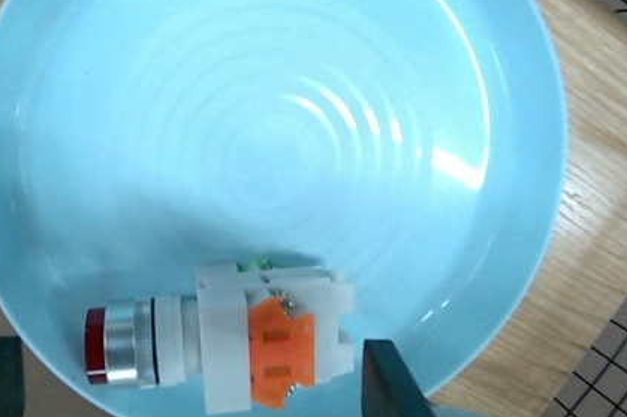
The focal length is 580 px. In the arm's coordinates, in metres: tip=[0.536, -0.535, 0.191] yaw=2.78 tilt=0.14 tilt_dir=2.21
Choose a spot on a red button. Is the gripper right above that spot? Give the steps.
Red button: pixel (225, 338)
Spot straight below the gripper: (191, 357)
Gap right in the image ≈ 0.010 m
Gap up in the image ≈ 0.007 m
Image right, in the arm's axes = (cos(yaw), sin(yaw)) = (cos(2.78), sin(2.78)) = (-0.935, 0.354)
Image up, in the arm's axes = (-sin(yaw), cos(yaw)) = (-0.354, -0.935)
Move = gap right × image right + gap up × image up = 0.010 × (-0.935, 0.354) + 0.007 × (-0.354, -0.935) = (-0.012, -0.003) m
Target = tip + move = (0.536, -0.535) + (-0.012, -0.003) = (0.524, -0.538) m
Distance to move = √((-0.012)² + (-0.003)²) = 0.012 m
Lined up (within 0.02 m)? 0.012 < 0.02, so yes
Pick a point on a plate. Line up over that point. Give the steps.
Plate: pixel (344, 57)
Spot straight below the gripper: (191, 357)
Gap right in the image ≈ 0.053 m
Gap up in the image ≈ 0.088 m
Image right, in the arm's axes = (cos(yaw), sin(yaw)) = (cos(2.78), sin(2.78)) = (-0.935, 0.354)
Image up, in the arm's axes = (-sin(yaw), cos(yaw)) = (-0.354, -0.935)
Move = gap right × image right + gap up × image up = 0.053 × (-0.935, 0.354) + 0.088 × (-0.354, -0.935) = (-0.081, -0.064) m
Target = tip + move = (0.536, -0.535) + (-0.081, -0.064) = (0.455, -0.599) m
Distance to move = √((-0.081)² + (-0.064)²) = 0.103 m
Lined up already (within 0.02 m)? 0.103 ≥ 0.02, so no
